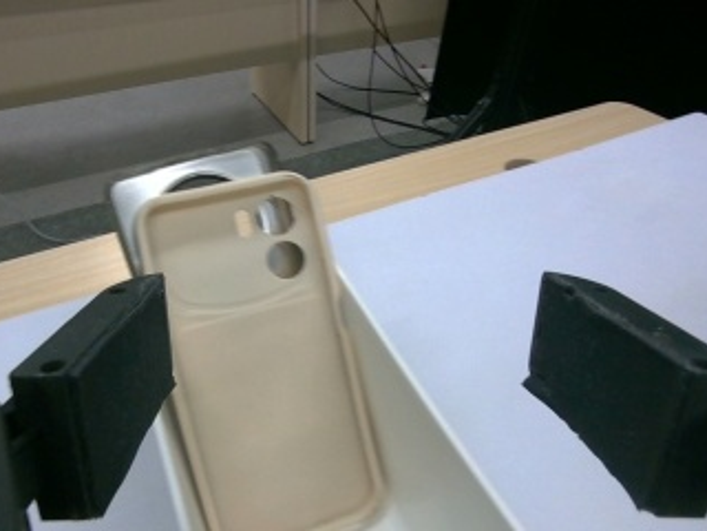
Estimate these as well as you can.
Depth estimate for the silver slab at (149, 189), please. Give it in millimetres. -> 201mm
Of the phone case at (272, 366) and the point at (76, 370), which is a longer way from the camera? -> the phone case at (272, 366)
depth from camera for the point at (127, 251)
Give it in millimetres. -> 198mm
Which is closer to the camera if you compare the point at (248, 324) and the point at (230, 63)? -> the point at (248, 324)
What's the depth of the point at (213, 262) in this frame in millimetres? -> 216mm
Figure out whether the point at (520, 357) or the point at (705, 202) is nearer the camera. -> the point at (520, 357)
The point at (213, 262) and the phone case at (272, 366): distance in millimetres? -> 56mm
